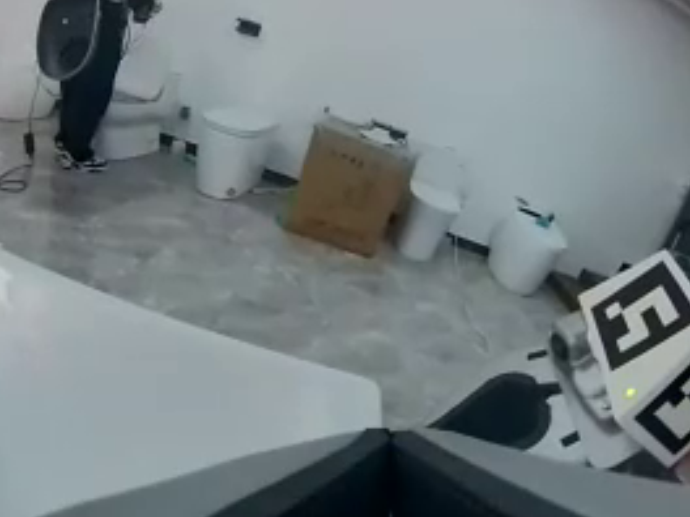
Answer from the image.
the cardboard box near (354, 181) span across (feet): 1.9
